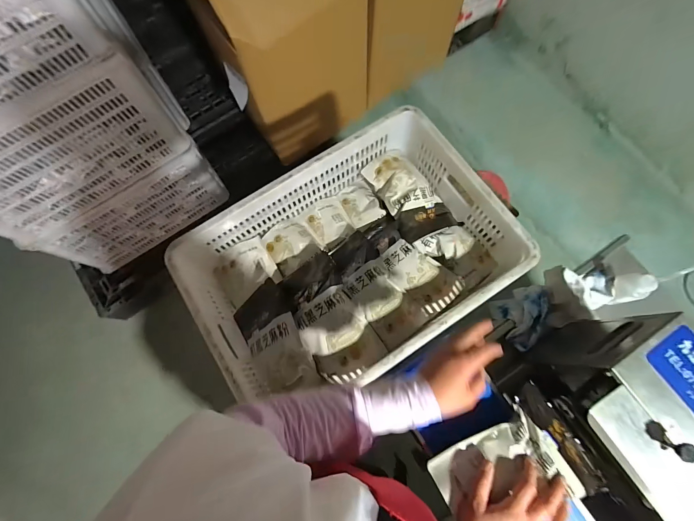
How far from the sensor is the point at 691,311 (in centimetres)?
152.4

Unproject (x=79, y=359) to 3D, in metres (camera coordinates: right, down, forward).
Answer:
(-1.088, 0.404, 1.313)

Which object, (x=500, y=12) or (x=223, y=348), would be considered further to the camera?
(x=500, y=12)

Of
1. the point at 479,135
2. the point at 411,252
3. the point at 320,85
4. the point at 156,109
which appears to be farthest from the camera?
the point at 479,135

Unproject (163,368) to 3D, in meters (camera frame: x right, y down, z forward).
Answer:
(-0.787, 0.463, 1.377)

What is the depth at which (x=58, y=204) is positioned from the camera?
91.4 centimetres

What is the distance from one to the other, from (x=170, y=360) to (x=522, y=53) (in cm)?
231.5

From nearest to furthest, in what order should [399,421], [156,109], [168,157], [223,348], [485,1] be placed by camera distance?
[399,421] < [223,348] < [156,109] < [168,157] < [485,1]

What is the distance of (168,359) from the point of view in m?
1.39

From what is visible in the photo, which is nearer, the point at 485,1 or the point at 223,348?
the point at 223,348

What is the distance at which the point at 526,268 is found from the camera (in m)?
0.59

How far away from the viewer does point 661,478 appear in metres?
0.38

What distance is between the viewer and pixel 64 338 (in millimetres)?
1362

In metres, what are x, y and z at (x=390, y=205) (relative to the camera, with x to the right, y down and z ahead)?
(0.103, -0.129, 0.752)

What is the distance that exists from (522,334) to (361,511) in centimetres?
55.8

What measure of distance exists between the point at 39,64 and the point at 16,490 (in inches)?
57.52

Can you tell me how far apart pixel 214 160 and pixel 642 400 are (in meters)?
1.67

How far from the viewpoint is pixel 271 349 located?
0.63 metres

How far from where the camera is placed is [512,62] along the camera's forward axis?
175.6 cm

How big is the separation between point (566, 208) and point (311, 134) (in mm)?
1274

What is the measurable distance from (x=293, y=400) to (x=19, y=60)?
2.737ft

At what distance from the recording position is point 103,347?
1317 mm
